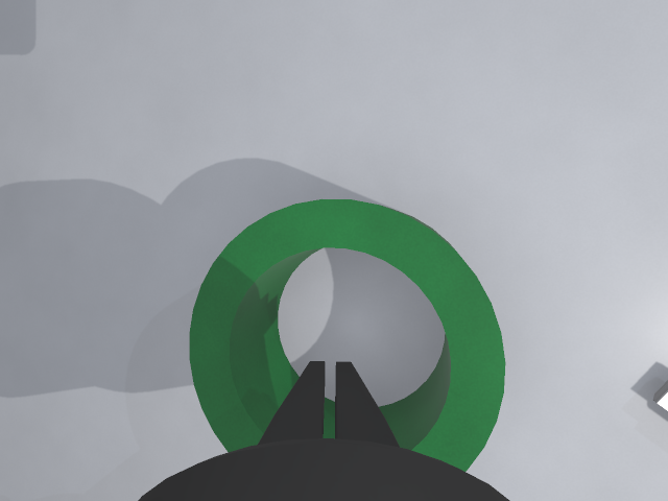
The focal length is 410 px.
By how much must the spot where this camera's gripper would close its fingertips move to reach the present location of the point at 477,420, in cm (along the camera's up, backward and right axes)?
(-1.6, 0.0, 4.6)

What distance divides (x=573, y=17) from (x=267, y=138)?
131 millimetres

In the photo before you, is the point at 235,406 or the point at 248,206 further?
the point at 248,206

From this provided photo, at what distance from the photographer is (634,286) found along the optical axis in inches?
6.20

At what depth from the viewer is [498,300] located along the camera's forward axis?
16.9 centimetres

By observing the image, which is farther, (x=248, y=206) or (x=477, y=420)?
(x=248, y=206)

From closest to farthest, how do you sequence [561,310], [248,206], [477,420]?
[477,420] → [561,310] → [248,206]

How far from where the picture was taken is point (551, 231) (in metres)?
0.16

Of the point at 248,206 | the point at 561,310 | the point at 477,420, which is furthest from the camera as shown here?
the point at 248,206

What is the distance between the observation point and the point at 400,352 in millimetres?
180

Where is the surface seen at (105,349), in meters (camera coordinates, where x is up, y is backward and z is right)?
(-0.052, -0.215, -0.120)

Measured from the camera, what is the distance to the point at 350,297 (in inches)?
7.22

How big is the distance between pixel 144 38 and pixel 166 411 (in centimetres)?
18.6

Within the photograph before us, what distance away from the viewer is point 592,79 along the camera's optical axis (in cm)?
15.6

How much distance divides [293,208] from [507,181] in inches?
3.52

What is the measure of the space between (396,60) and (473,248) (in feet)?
0.28

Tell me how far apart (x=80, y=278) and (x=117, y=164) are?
2.51 inches

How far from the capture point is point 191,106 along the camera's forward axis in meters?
0.19

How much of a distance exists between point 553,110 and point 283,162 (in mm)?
113

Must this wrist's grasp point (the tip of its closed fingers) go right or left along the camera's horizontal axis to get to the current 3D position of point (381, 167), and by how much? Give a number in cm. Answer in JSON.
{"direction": "right", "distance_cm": 2.2}

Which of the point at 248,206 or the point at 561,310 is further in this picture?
the point at 248,206

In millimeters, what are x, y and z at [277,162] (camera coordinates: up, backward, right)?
(40, -186, -26)

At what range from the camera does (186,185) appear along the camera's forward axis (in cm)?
19.8

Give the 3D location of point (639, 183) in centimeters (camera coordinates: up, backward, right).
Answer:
(2.5, -15.5, 11.5)

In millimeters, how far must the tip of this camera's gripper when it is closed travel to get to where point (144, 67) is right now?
171

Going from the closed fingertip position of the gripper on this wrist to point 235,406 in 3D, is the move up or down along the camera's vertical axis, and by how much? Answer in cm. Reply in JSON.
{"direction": "down", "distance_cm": 1.9}

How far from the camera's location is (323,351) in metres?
0.19
